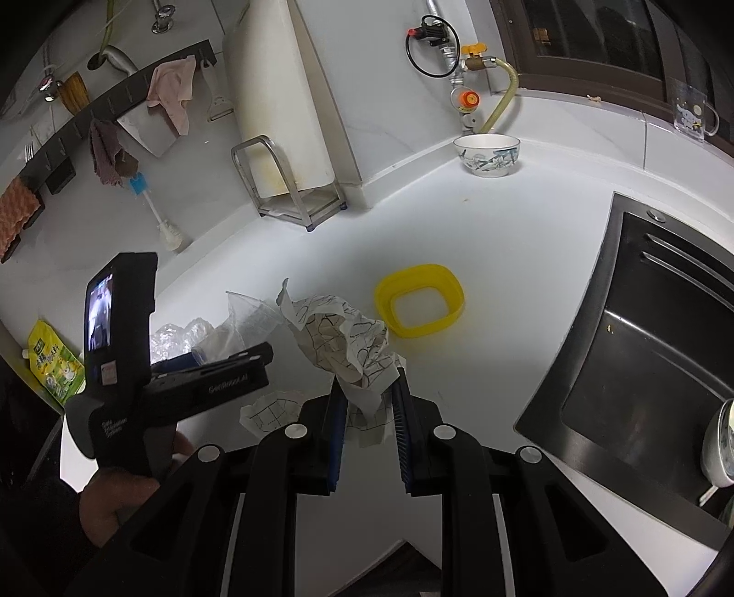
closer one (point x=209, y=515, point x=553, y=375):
Point x=209, y=515
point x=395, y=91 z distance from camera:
36 centimetres
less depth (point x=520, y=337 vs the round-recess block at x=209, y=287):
No round-recess block in this image
